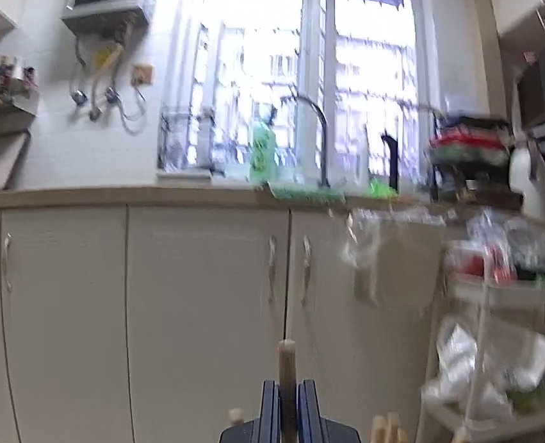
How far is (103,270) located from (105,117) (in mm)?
806

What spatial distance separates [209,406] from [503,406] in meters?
0.664

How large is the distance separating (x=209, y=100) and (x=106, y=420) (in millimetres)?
1222

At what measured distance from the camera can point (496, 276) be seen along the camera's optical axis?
0.658 meters

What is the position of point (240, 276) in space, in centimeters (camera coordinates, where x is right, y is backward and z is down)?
(-7.1, -86.9, 12.1)

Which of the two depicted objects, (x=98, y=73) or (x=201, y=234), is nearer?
(x=201, y=234)

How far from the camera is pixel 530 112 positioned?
126.9 centimetres

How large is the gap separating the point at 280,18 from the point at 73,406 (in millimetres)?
1681

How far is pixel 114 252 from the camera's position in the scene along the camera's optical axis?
861mm

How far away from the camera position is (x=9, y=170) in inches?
50.78

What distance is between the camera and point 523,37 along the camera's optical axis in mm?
1323

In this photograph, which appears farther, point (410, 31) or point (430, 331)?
point (410, 31)

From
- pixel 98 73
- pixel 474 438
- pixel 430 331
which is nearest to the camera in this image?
pixel 474 438

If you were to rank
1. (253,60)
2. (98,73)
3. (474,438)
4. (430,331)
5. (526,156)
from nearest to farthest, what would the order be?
(474,438) → (430,331) → (526,156) → (98,73) → (253,60)

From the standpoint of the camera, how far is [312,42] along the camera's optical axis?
1.604 m

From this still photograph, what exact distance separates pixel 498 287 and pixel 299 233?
17.19 inches

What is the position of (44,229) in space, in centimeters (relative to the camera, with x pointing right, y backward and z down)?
(-55.5, -85.3, -0.3)

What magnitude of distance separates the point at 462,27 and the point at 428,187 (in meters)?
0.804

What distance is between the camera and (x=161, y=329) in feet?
2.814

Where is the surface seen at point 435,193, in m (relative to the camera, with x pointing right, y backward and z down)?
(0.564, -1.302, -0.112)

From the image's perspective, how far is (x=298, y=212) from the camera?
0.878 meters

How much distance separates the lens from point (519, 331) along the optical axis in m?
0.656

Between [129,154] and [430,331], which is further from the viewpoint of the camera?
[129,154]
